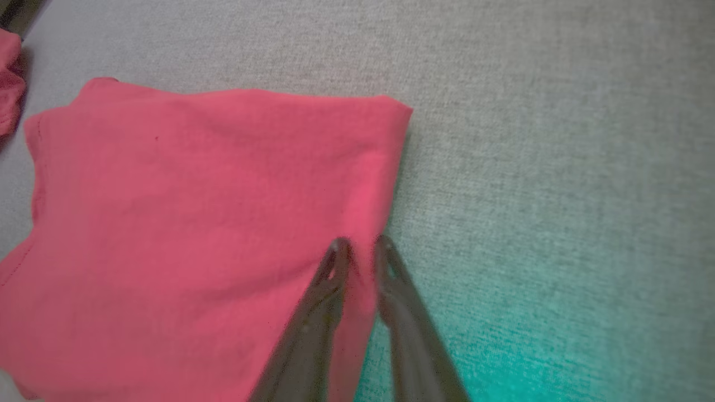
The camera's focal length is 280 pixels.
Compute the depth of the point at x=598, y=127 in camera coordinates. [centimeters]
Somewhere near 9.0 cm.
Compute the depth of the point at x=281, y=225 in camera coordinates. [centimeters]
Somewhere near 10.3 cm.
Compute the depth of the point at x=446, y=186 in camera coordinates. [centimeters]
Somewhere near 10.1 cm.
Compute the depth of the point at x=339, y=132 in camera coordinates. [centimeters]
Somewhere near 9.9 cm.
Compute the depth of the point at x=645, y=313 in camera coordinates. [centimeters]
Somewhere near 7.7 cm.
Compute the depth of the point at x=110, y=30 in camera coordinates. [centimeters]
Somewhere near 21.4 cm.
